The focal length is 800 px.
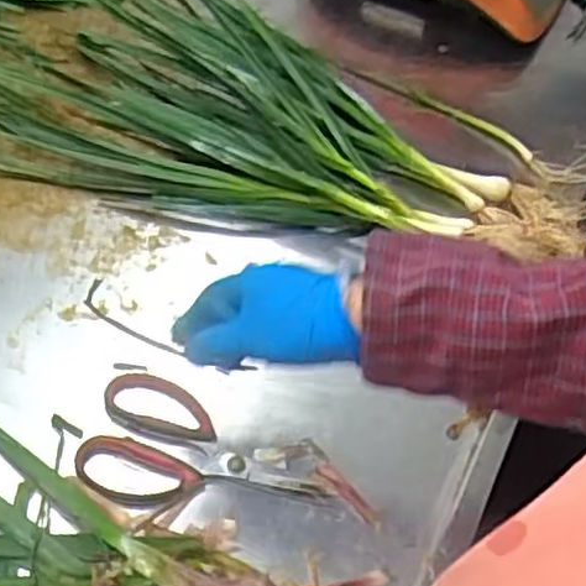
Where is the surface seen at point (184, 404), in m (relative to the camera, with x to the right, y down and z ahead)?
(-0.087, 0.089, 0.625)

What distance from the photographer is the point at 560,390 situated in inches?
17.92

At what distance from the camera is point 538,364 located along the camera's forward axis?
0.451 meters

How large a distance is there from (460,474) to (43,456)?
1.038 ft

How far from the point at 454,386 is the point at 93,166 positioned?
43.6cm

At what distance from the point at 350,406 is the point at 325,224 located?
19.2 centimetres

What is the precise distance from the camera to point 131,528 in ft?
1.790

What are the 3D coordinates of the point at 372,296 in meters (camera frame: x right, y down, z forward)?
(0.041, 0.002, 0.445)

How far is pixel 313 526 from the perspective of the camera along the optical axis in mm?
582

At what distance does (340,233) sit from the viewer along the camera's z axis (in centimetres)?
76.3

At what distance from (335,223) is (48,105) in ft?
1.062

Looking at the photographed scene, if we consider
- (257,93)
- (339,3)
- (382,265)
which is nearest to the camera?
(382,265)

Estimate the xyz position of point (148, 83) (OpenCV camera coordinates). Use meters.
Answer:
(-0.155, -0.223, 0.843)

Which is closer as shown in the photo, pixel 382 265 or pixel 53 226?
pixel 382 265

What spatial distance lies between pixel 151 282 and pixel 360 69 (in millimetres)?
381

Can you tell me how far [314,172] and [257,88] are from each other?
0.134 metres

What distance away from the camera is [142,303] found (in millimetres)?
682

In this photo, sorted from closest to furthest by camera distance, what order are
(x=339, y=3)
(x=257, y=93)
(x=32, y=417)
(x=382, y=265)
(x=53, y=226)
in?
(x=382, y=265) < (x=32, y=417) < (x=53, y=226) < (x=257, y=93) < (x=339, y=3)

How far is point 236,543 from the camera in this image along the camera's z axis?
56.4 centimetres

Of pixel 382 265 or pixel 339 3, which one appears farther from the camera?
pixel 339 3

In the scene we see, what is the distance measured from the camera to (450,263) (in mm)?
458

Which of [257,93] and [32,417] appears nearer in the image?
[32,417]

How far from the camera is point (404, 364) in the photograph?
18.28 inches
